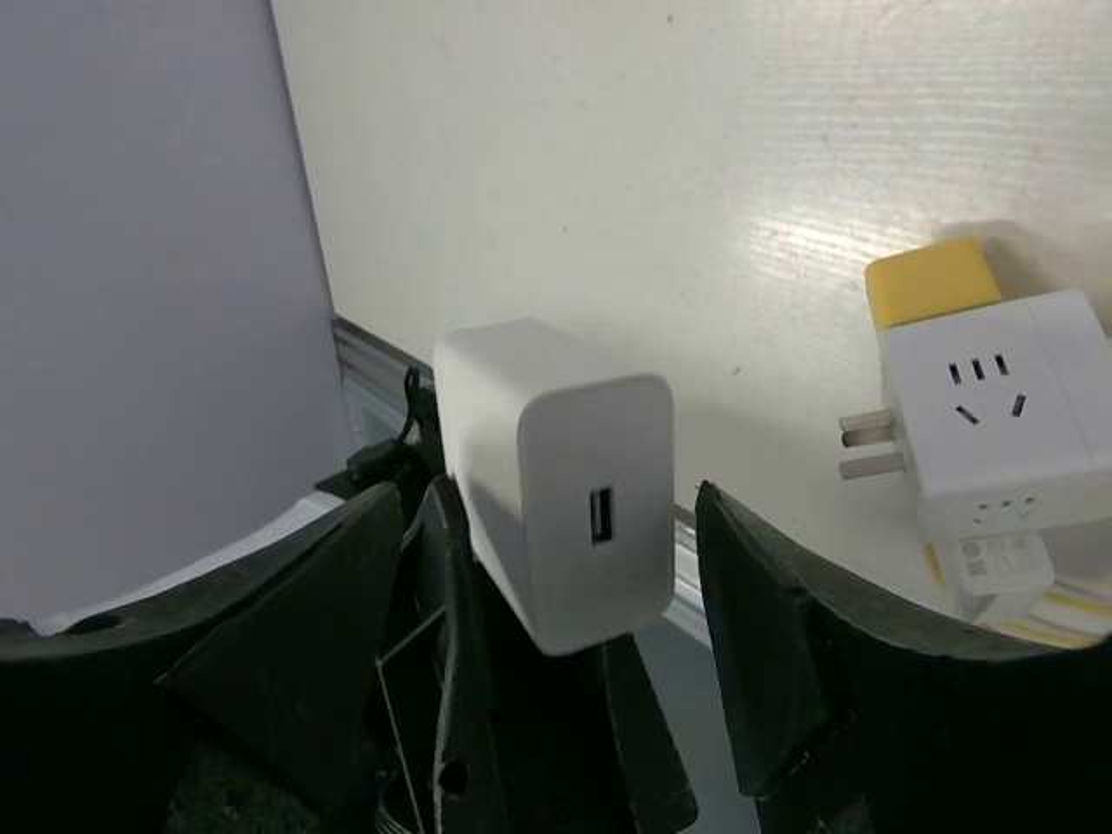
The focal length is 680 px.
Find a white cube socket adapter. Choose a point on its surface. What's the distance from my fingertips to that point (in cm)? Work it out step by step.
Where the fingertips would meet: pixel (545, 498), depth ≈ 14.9 cm
White cube socket adapter: pixel (998, 391), depth ≈ 19.9 cm
Ahead = object depth - fingertip depth = 19.9 - 14.9 = 5.0 cm
Right of the fingertips ≈ 13.2 cm
Down from the fingertips ≈ -2.5 cm
Total distance = sqrt(ahead^2 + right^2 + down^2) = sqrt(5.0^2 + 13.2^2 + (-2.5)^2) = 14.3 cm
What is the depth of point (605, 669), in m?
0.195
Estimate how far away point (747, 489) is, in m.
0.398
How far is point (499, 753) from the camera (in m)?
0.200
